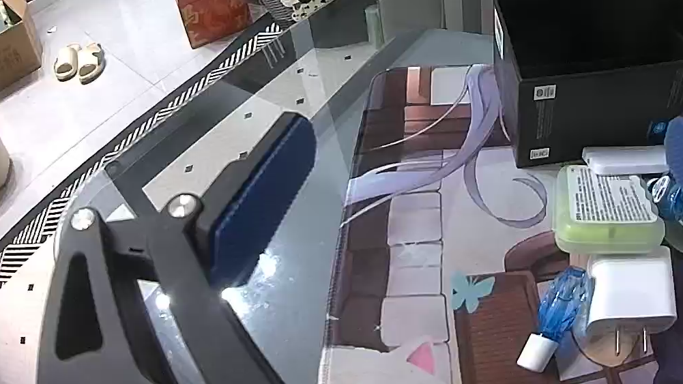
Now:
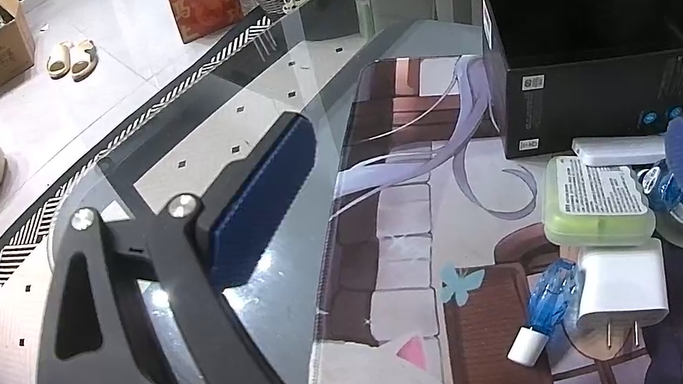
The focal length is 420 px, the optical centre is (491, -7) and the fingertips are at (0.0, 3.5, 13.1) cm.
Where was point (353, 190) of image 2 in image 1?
[364, 197]
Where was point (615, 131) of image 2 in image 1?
[625, 141]
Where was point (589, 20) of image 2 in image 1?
[599, 30]
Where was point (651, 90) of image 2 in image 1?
[660, 100]
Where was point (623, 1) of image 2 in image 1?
[633, 11]
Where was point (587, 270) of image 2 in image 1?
[597, 278]
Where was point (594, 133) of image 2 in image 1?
[604, 142]
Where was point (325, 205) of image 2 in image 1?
[336, 212]
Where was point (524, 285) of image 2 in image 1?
[534, 292]
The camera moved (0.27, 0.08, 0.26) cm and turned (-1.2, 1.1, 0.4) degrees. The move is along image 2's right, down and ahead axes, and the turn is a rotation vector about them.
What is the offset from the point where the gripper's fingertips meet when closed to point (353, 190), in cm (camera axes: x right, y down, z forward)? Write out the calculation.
In image 1: (364, 197)
Lens distortion: too large to triangulate
Estimated depth: about 23.4 cm
Right of the camera: about -8.7 cm
Down from the camera: about 12.4 cm
From the fingertips = (right, down, depth) - fingertips = (-8.7, 12.4, 23.4) - (0.0, 3.5, 13.1) = (-8.7, 8.9, 10.3) cm
Between the fingers? no
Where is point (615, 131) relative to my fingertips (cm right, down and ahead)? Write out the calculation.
In image 1: (625, 141)
Lens distortion: too large to triangulate
Estimated depth: about 26.4 cm
Right of the camera: about 8.4 cm
Down from the camera: about 9.3 cm
From the fingertips = (right, down, depth) - fingertips = (8.4, 9.3, 26.4) - (0.0, 3.5, 13.1) = (8.4, 5.8, 13.3) cm
Between the fingers? no
